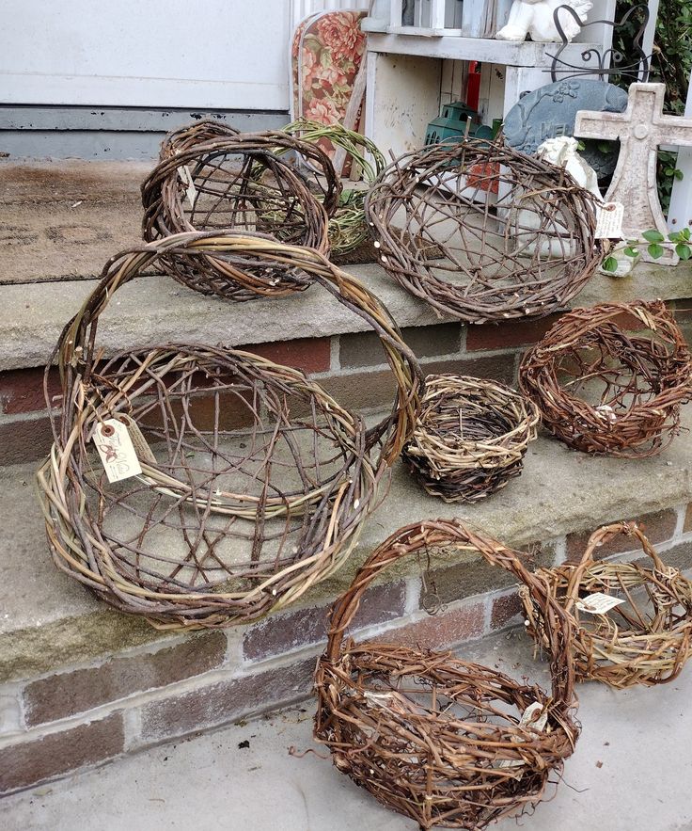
[request] Farther one, the surface at [689, 160] or the round twig basket at [213, 459]?
[reply] the surface at [689, 160]
[request] Farther one, the surface at [438, 390] or the paper hang tag at [116, 451]?
[reply] the surface at [438, 390]
[request] Farther one, the surface at [689, 550] or the surface at [68, 523]?
[reply] the surface at [689, 550]
[request] Any idea how far the paper hang tag at [116, 451] is from the round twig basket at [213, 459]?
[reply] 0.24 m
[request] Not the pixel distance, the real one: how far is the surface at [438, 390] from the surface at [68, 523]?
[reply] 0.60 m
[request] Distance between the surface at [689, 160] and the surface at [689, 550] please
[reply] 0.64 m
